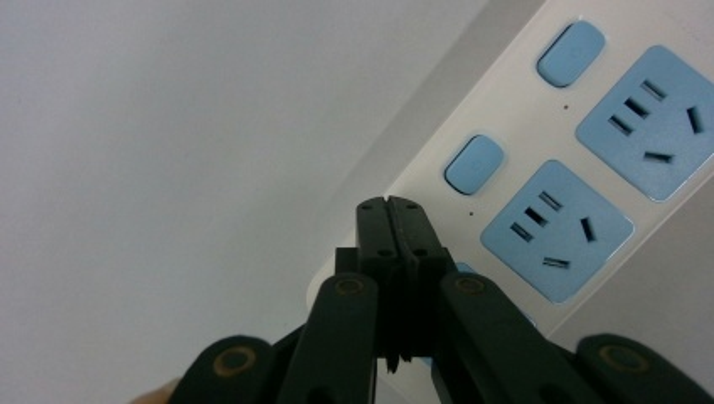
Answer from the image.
**What's nearer the camera in this picture, the blue switch seen at (475, 162) or the spot at (118, 165)? Reply in plain English.**
The blue switch seen at (475, 162), I think.

**camera to the spot at (647, 288) distance pls
[millimeters] No need to be exact. Reply in plain English.**
I'd estimate 139 mm.

**Depth to the spot at (585, 212), please. [millimeters] No need to be exact. Reply in plain English.**
The spot at (585, 212) sits about 111 mm away.

**Depth to the spot at (22, 211), please. [millimeters] No need to be exact. Reply in plain English.**
Estimated at 169 mm.

**how far is it the spot at (22, 211) to the blue switch seen at (475, 162)
[millimeters] No need to be exact. Reply in plain English.**
It comes to 202 mm.

